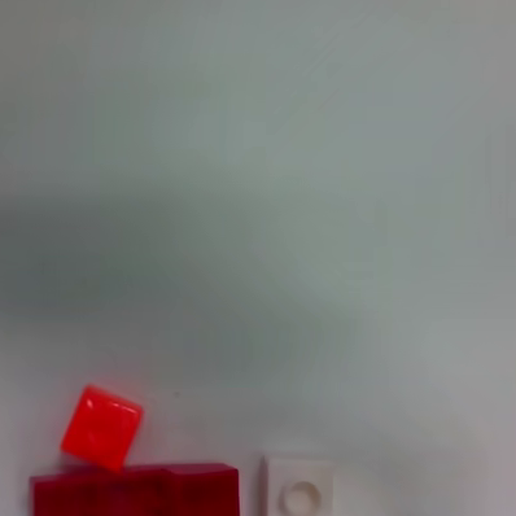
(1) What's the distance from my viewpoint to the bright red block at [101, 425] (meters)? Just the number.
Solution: 0.192
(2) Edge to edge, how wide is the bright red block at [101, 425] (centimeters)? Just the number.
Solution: 1.6
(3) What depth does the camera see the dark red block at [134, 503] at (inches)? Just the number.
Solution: 7.4
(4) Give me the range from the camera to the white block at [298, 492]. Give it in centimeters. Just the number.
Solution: 19.8
